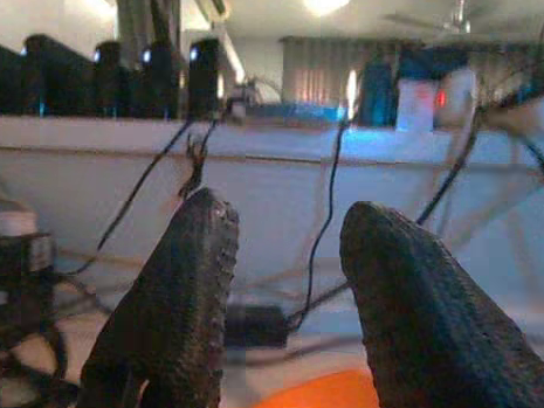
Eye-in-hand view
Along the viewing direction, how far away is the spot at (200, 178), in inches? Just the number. 21.1
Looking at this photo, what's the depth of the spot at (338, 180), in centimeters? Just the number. 53.5
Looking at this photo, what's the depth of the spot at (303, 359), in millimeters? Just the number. 481
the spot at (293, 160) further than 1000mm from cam no
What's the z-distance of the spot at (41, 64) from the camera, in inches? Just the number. 23.1
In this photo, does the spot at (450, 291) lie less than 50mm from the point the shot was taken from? no
